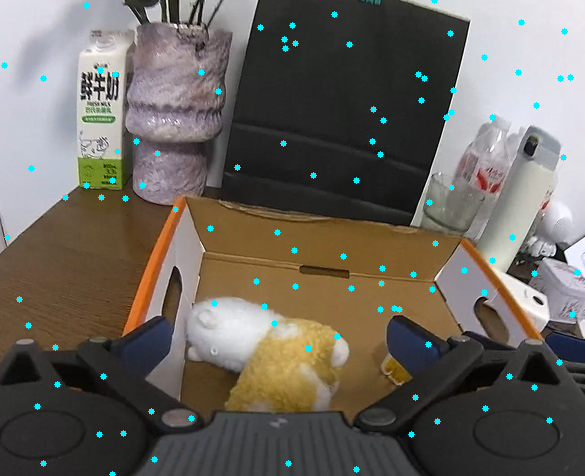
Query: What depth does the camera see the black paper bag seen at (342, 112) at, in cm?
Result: It's 38.7 cm away.
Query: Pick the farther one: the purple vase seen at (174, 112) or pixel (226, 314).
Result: The purple vase seen at (174, 112) is deeper.
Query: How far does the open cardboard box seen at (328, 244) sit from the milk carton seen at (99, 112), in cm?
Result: Estimated: 35.4 cm.
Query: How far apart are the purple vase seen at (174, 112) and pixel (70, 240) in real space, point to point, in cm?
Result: I get 19.7 cm.
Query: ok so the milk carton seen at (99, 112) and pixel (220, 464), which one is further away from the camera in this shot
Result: the milk carton seen at (99, 112)
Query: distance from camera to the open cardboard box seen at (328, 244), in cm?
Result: 37.0 cm from the camera.
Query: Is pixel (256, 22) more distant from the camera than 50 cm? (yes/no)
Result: no
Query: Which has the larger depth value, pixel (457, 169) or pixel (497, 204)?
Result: Probably pixel (457, 169).
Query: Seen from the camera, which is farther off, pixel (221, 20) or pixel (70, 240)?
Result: pixel (221, 20)
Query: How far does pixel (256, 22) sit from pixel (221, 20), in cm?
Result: Approximately 11.9 cm.
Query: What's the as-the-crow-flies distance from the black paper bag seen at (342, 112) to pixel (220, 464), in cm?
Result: Best guess: 39.6 cm.
